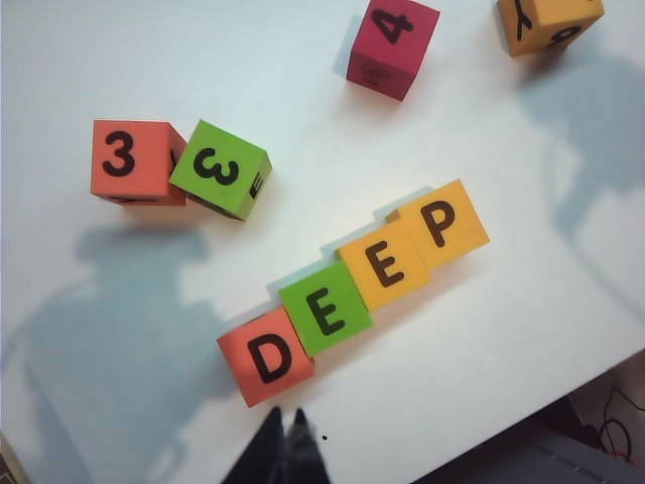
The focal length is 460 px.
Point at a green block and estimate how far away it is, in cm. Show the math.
Location: (220, 168)
Edge pixels: (205, 203), (237, 138)
Apparent size = √((237 − 205)² + (203 − 138)²) = 72 px
Physical size ≈ 5.0 cm
Depth = focal length × physical size ÷ apparent size = 460 × 5.0 ÷ 72 = 31.9 cm
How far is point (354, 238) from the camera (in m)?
0.37
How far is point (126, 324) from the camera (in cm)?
35.5
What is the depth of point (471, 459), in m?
0.90
